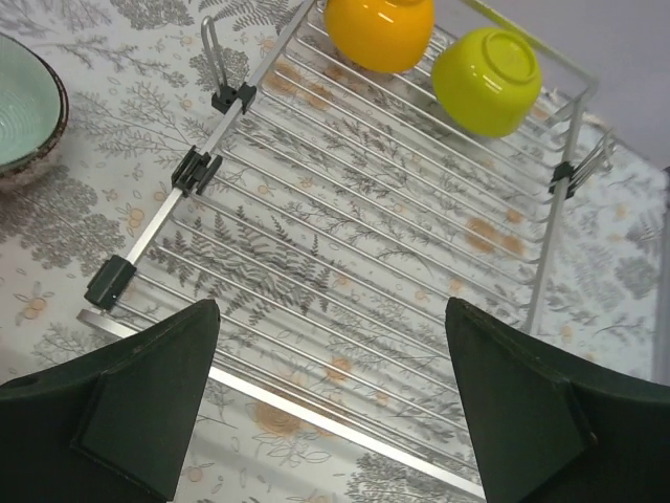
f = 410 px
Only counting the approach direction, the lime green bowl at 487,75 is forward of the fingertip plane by 28.6 cm.
